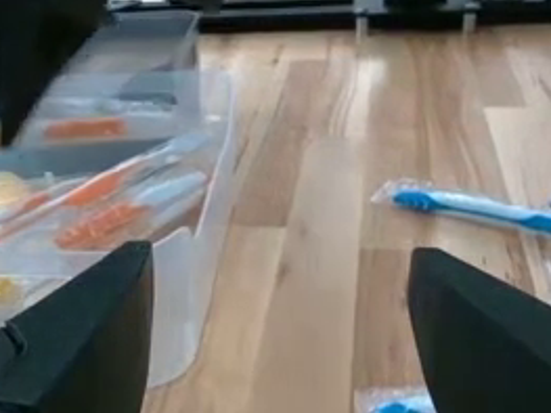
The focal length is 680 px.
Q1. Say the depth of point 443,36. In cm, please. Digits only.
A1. 68.4

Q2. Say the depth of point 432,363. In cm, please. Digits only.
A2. 10.0

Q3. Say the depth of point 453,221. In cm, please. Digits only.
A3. 40.9

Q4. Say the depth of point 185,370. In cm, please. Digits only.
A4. 31.8

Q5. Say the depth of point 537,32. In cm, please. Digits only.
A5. 67.4

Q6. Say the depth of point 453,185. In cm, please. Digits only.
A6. 44.0

